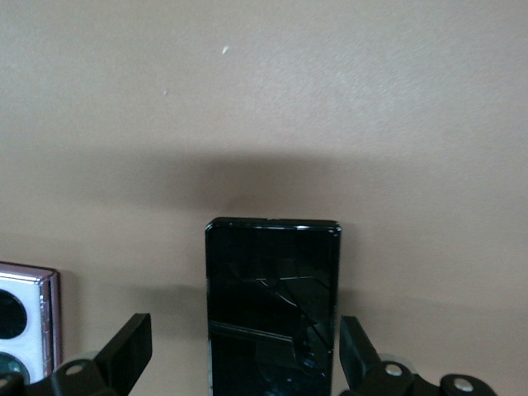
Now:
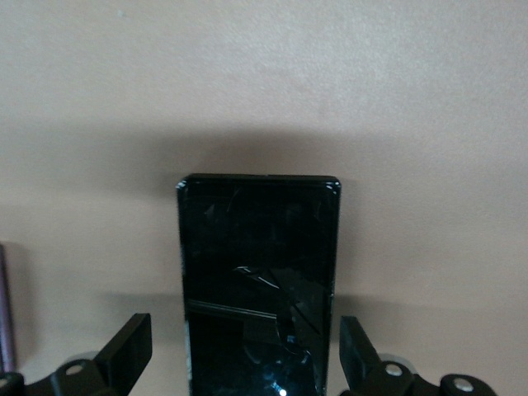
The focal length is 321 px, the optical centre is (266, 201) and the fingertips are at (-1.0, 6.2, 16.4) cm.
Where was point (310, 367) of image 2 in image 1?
[318, 385]
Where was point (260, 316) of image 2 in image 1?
[276, 338]
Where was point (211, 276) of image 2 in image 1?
[232, 303]
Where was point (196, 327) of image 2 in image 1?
[217, 347]
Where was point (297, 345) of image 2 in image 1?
[314, 368]
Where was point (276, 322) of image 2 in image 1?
[292, 343]
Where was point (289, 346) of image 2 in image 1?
[305, 368]
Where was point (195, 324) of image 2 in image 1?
[216, 345]
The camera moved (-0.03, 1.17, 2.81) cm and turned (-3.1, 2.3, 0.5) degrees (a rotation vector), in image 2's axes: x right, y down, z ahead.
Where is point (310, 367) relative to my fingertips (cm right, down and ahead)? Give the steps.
Same point in image 1: (318, 385)
Lens distortion: small
Without the rotation = (318, 385) rotated by (3.1, -2.3, -0.5) degrees = (305, 361)
Disparity in y = 361 − 367 = -6 px, too small to triangulate
Estimated depth ≈ 15.6 cm
Right of the camera = (x − centre x) × depth ÷ focal length = (310 − 266) × 15.6 ÷ 321 = 2.1 cm
Down from the camera = (y − centre y) × depth ÷ focal length = (367 − 201) × 15.6 ÷ 321 = 8.1 cm
From the fingertips = (right, down, depth) − fingertips = (2.1, 8.1, 15.6) − (-1.0, 6.2, 16.4) = (3.1, 1.9, -0.8) cm
Would closing now pinch that exact spot? no
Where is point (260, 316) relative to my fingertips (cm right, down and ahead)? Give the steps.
Same point in image 1: (276, 338)
Lens distortion: small
Without the rotation = (276, 338) rotated by (3.1, -2.3, -0.5) degrees = (264, 318)
Disparity in x = 264 − 260 = 4 px, too small to triangulate
Estimated depth ≈ 14.9 cm
Right of the camera = (x − centre x) × depth ÷ focal length = (260 − 266) × 14.9 ÷ 321 = -0.3 cm
Down from the camera = (y − centre y) × depth ÷ focal length = (316 − 201) × 14.9 ÷ 321 = 5.3 cm
From the fingertips = (right, down, depth) − fingertips = (-0.3, 5.3, 14.9) − (-1.0, 6.2, 16.4) = (0.7, -0.9, -1.5) cm
Would closing now pinch that exact spot? yes
